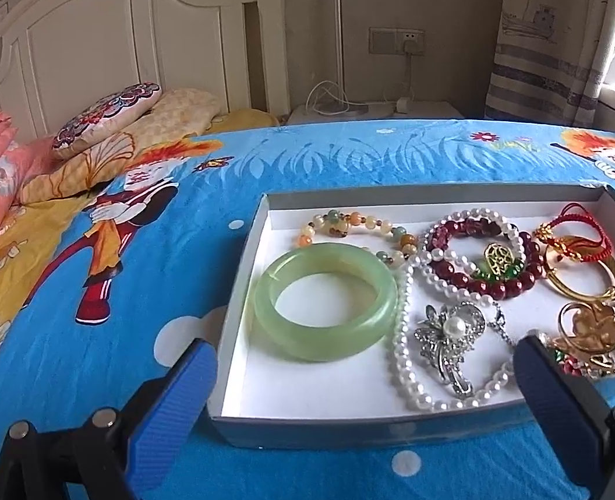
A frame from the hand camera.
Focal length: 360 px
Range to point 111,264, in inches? roughly 10.4 inches
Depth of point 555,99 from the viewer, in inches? roughly 25.9 inches
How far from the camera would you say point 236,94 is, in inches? roughly 42.2 inches
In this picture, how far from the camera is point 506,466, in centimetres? roughly 11.6 centimetres
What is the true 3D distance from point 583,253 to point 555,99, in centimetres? roughly 71.1 centimetres
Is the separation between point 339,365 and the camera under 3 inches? no
